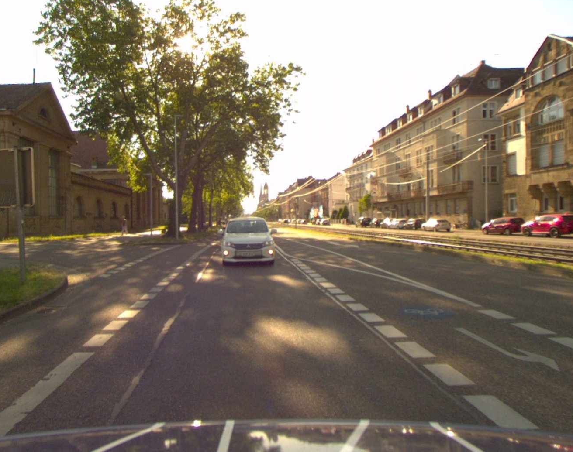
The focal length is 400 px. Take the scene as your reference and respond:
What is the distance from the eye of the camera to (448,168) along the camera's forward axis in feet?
175

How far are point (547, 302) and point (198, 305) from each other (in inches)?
242

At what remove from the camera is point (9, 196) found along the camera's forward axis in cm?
751

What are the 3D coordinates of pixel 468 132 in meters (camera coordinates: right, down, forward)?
(20.27, -10.72, 49.04)

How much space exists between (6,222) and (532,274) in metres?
25.6

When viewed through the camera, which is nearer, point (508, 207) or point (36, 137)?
point (36, 137)

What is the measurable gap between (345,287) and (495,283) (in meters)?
3.25

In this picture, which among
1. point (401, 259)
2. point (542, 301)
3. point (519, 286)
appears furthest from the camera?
point (401, 259)

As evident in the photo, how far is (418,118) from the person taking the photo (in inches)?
2361

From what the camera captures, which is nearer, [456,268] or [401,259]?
[456,268]

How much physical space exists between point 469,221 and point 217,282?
45.1 meters

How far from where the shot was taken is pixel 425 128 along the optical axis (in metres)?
59.3

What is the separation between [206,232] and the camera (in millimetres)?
45656

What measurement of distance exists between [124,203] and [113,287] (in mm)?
41630

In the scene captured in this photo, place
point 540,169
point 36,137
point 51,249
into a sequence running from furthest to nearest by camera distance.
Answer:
point 540,169 → point 36,137 → point 51,249

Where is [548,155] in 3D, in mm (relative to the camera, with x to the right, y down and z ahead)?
(21213, -5907, 36407)

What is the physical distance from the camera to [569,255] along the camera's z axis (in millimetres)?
18681

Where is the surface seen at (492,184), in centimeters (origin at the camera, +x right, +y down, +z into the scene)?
(2297, -473, 4942)

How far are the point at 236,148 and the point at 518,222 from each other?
24.8 meters

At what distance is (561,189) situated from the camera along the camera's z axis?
35.1 meters

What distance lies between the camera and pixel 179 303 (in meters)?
7.58

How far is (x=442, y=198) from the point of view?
55.0 metres

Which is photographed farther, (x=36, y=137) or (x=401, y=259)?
(x=36, y=137)
